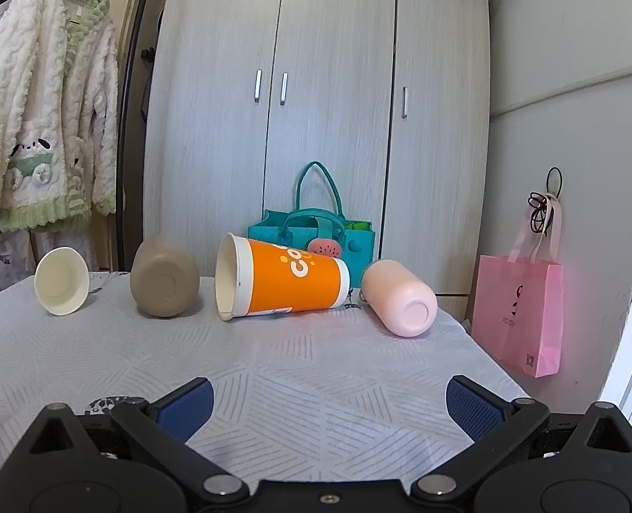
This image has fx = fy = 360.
depth of the point at (145, 151)
Report lengths in mm. 918 millimetres
Does the photo show a pink paper bag? yes
What's the camera's distance to the table near (299, 373), in mm? Write "null" for anything that's not in the picture. 266 millimetres
camera to the point at (283, 215) longer than camera to the brown tumbler near (164, 284)? Write "null" for anything that's not in the picture. yes
Point to a teal bag. Write "null" for anything that's not in the picture. (313, 233)
